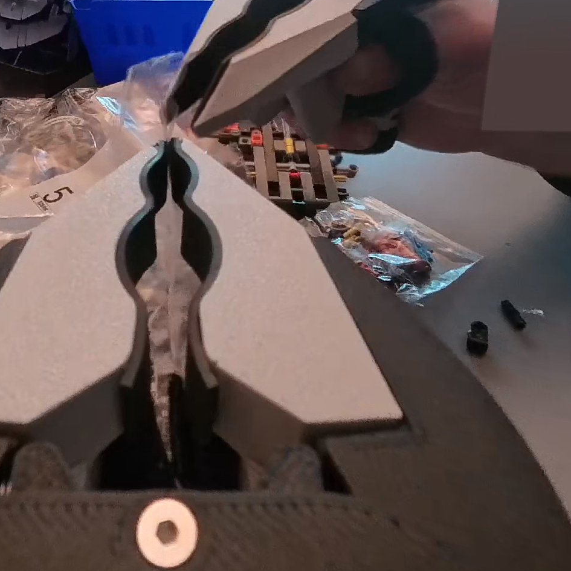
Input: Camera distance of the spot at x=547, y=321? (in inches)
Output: Looks like 11.8in.
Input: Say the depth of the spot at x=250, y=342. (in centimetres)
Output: About 7.8cm.
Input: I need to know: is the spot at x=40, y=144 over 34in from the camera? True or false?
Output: false
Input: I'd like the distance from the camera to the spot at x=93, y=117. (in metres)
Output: Approximately 0.349m.
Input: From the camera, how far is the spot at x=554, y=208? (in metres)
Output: The spot at x=554, y=208 sits about 0.373m away.
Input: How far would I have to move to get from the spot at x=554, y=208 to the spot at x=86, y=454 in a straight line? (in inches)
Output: Estimated: 14.6in.
